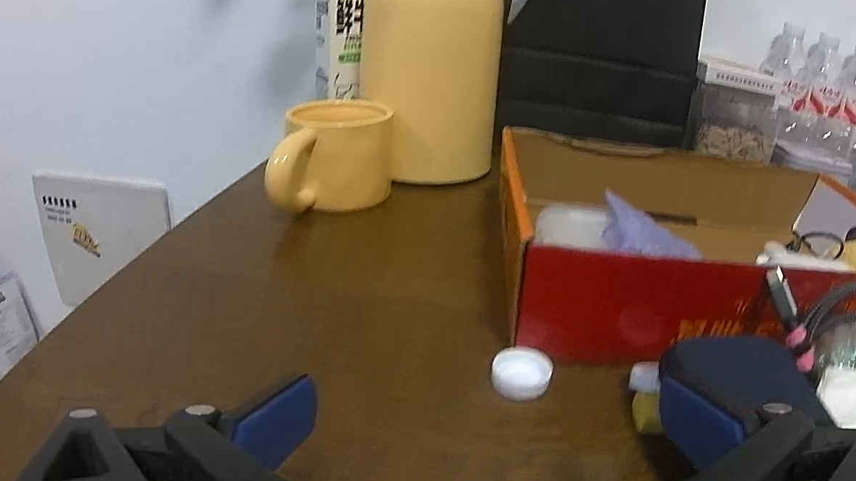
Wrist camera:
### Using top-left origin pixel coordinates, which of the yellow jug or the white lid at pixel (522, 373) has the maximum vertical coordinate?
the white lid

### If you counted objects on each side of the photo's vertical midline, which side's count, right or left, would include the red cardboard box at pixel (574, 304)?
right

